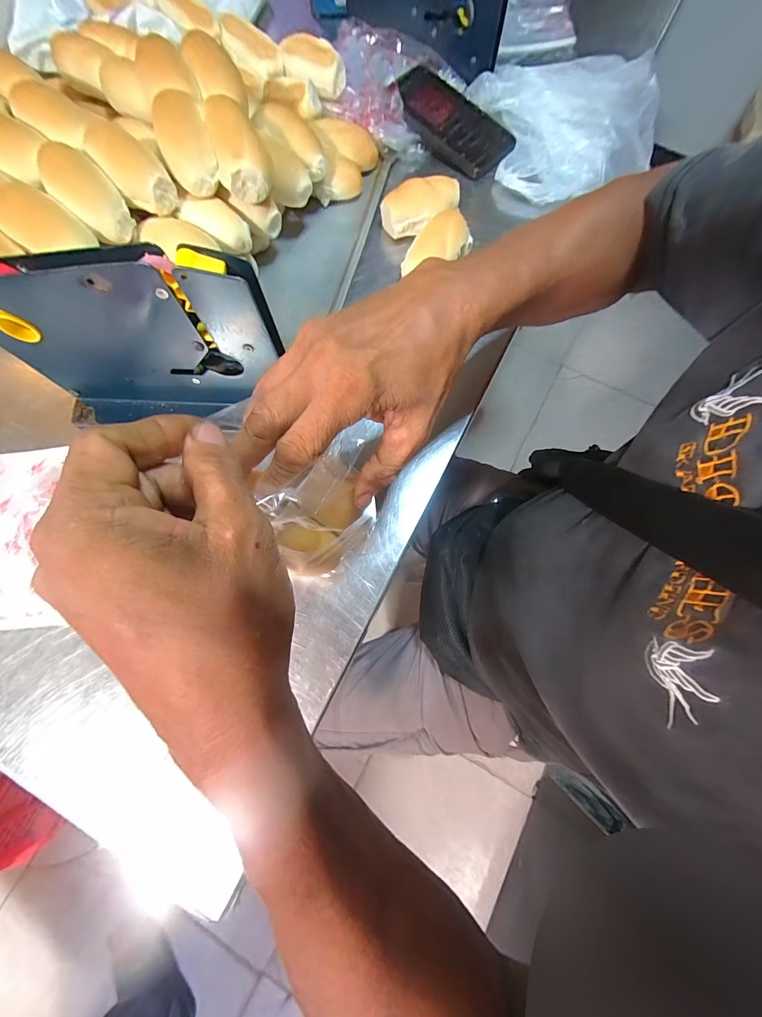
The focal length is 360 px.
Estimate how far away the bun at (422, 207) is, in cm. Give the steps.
Endpoints: (383, 229), (456, 179)
Physical size ≈ 9.6 cm
Apparent size = sqrt((456 - 383)^2 + (229 - 179)^2) = 88 px
Distance = focal length * physical size / apparent size = 360 * 9.6 / 88 = 39.3 cm
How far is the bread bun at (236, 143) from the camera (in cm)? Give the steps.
Endpoints: (225, 95), (253, 204)
Physical size ≈ 10.2 cm
Apparent size = sqrt((253 - 225)^2 + (204 - 95)^2) = 113 px
Distance = focal length * physical size / apparent size = 360 * 10.2 / 113 = 32.5 cm
